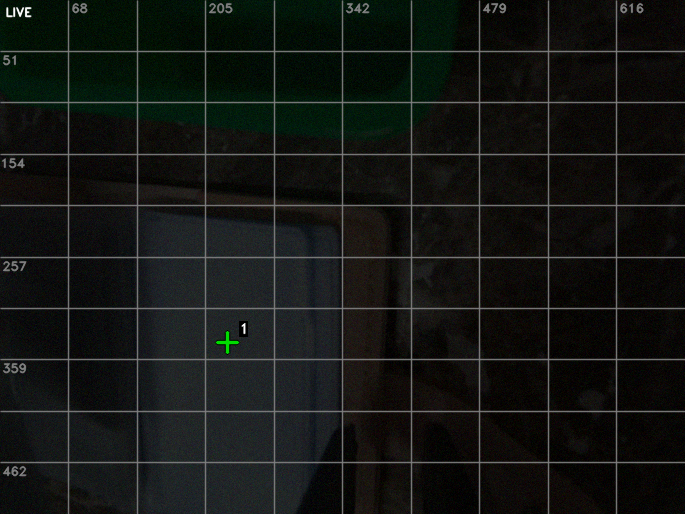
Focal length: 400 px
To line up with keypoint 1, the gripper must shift left.
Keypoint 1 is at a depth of 4.4 inches.
